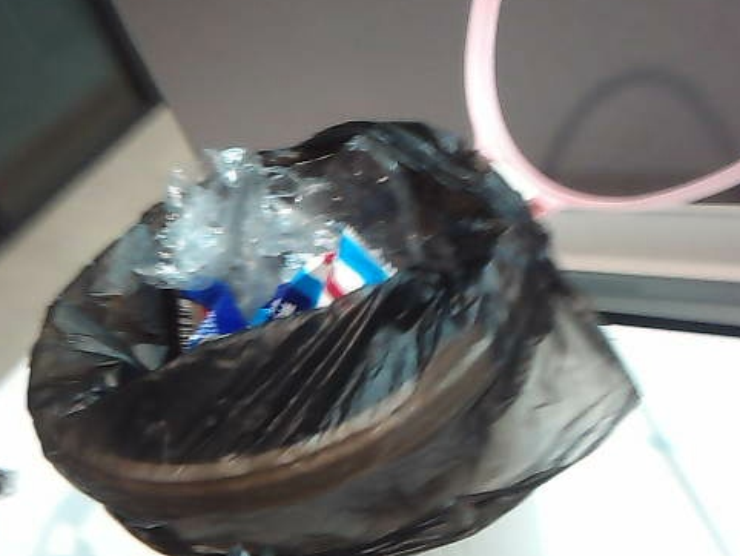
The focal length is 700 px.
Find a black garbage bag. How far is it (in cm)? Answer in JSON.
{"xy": [361, 430], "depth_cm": 24.4}
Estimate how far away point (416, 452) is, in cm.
25.1
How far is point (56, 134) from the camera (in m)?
3.194
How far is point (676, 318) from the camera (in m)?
0.569
